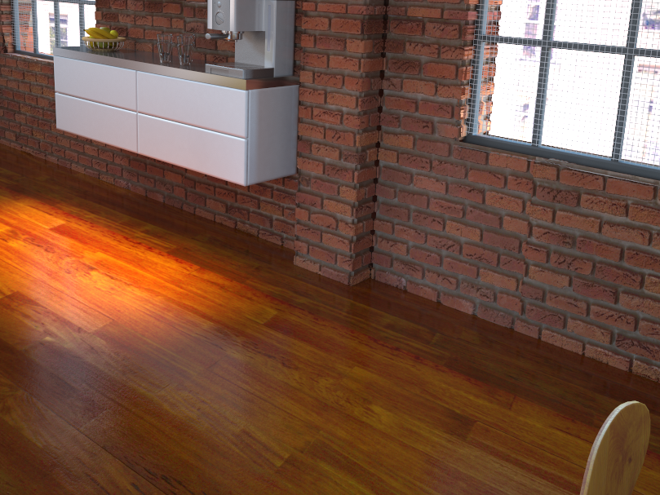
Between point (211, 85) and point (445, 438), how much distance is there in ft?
6.04

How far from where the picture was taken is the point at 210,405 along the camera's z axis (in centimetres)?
231

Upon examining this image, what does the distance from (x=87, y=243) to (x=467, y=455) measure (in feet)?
7.25

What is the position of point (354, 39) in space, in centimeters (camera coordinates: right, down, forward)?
(10, -85, 285)

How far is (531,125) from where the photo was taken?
6.74 metres

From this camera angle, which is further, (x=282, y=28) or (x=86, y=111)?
(x=86, y=111)

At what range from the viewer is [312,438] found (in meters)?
2.17

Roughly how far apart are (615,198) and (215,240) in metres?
1.97

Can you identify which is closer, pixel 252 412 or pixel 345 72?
pixel 252 412

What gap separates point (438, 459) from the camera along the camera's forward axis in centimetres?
210

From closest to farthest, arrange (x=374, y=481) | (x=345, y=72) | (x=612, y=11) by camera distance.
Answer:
(x=374, y=481) → (x=345, y=72) → (x=612, y=11)

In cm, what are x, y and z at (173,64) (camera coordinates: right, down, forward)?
(-77, -90, 347)

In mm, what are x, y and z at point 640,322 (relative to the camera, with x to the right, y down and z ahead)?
(1069, 256, 2514)

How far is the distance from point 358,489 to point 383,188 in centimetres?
145

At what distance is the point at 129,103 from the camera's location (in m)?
3.64

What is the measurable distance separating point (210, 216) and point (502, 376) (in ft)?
6.50

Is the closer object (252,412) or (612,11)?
(252,412)

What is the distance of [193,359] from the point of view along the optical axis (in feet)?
8.41

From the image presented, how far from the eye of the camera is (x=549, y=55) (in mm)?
2566

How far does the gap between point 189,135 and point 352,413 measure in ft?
5.45

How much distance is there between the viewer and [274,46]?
10.3ft

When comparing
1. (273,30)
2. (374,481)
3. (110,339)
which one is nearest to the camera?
(374,481)

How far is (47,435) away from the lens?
2.14m
